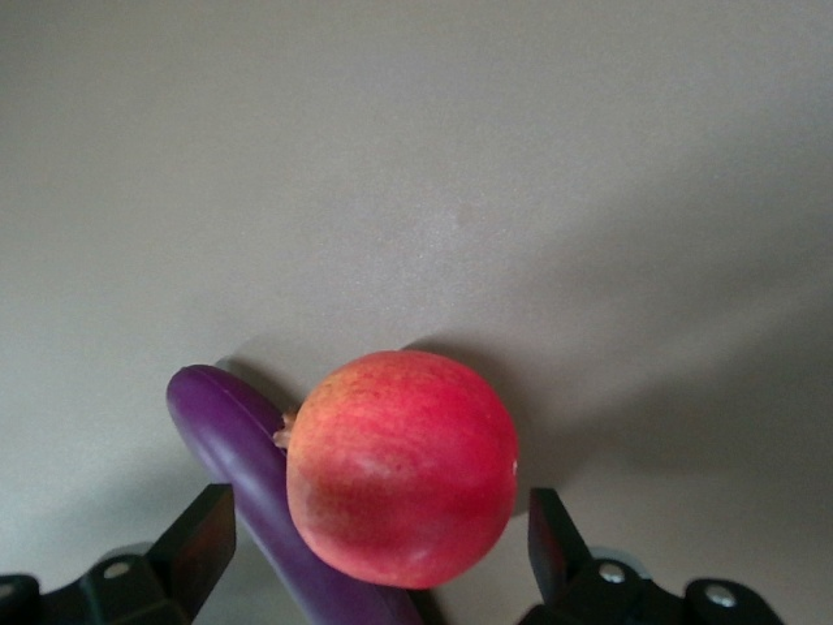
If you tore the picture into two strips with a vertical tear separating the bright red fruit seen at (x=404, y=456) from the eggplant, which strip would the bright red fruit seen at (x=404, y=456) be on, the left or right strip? right
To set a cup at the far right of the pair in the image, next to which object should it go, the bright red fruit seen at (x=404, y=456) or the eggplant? the bright red fruit
